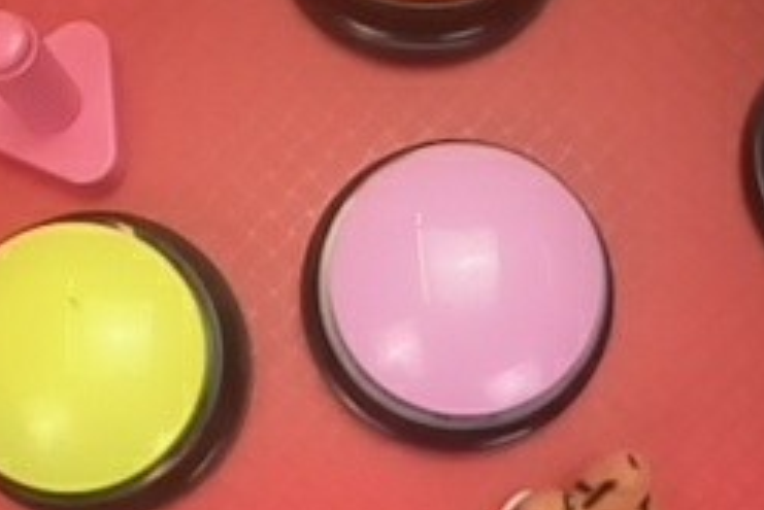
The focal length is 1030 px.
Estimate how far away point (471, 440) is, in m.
0.282
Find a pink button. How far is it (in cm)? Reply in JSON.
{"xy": [462, 276], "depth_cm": 26.4}
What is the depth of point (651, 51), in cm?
30.6
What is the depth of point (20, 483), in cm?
25.9
